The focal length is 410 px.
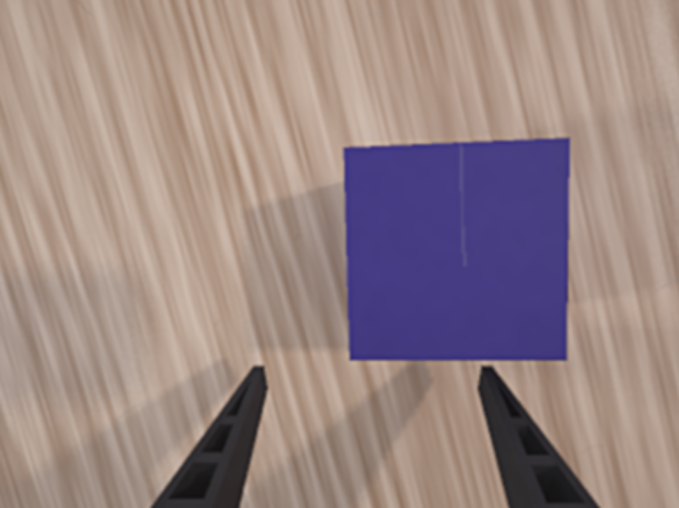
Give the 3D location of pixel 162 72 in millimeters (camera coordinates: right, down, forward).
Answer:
(-59, -61, 141)

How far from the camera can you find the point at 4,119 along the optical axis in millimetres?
149

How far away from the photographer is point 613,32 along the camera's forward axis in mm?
122

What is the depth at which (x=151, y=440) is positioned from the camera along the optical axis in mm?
149

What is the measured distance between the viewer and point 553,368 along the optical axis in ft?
0.426

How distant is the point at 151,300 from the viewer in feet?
0.479

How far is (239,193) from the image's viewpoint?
14.0 centimetres

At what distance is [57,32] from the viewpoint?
145mm

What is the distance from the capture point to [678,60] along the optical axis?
0.121 meters
